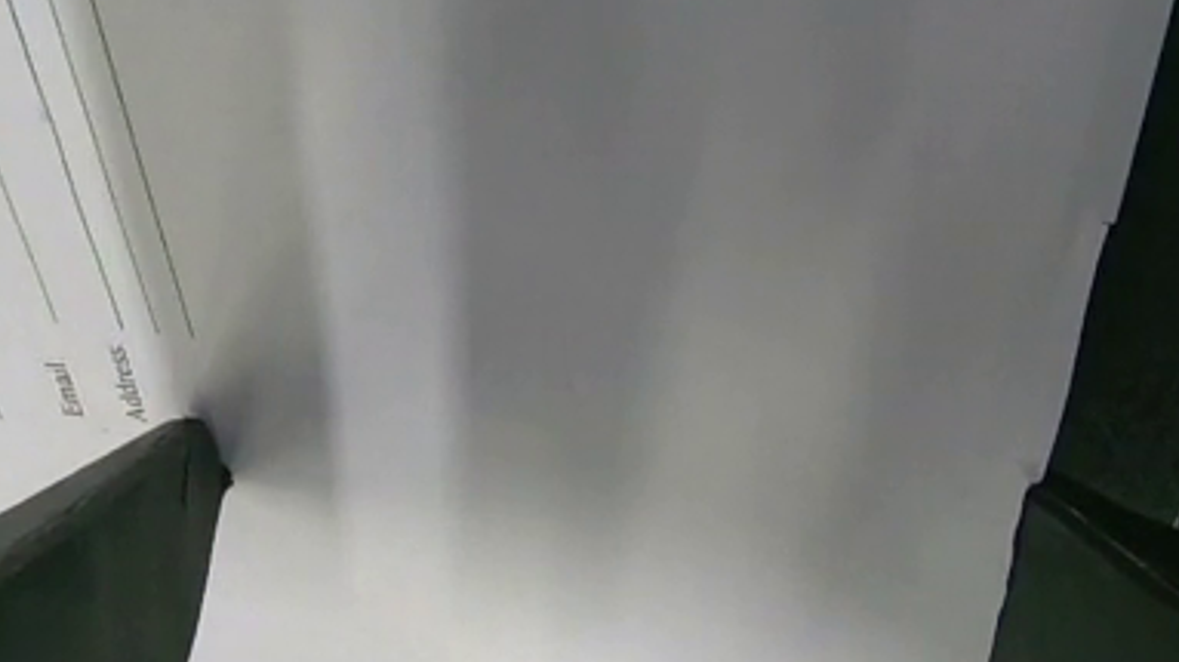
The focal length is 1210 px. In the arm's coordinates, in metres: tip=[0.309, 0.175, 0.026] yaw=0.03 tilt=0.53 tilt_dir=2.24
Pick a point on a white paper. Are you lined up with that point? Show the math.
White paper: pixel (549, 1)
Where the gripper would land: (554, 437)
Gap right in the picture ≈ 0.002 m
Gap up in the picture ≈ 0.055 m
Picture right, in the arm's axes = (cos(yaw), sin(yaw)) = (cos(0.03), sin(0.03)) = (1.000, 0.030)
Picture up, in the arm's axes = (-sin(yaw), cos(yaw)) = (-0.030, 1.000)
Move = gap right × picture right + gap up × picture up = 0.002 × (1.000, 0.030) + 0.055 × (-0.030, 1.000) = (0.000, 0.055) m
Target = tip + move = (0.309, 0.175) + (0.000, 0.055) = (0.309, 0.230) m
Distance to move = √(0.000² + 0.055²) = 0.055 m
Lined up (within 0.02 m)? 0.055 ≥ 0.02, so no
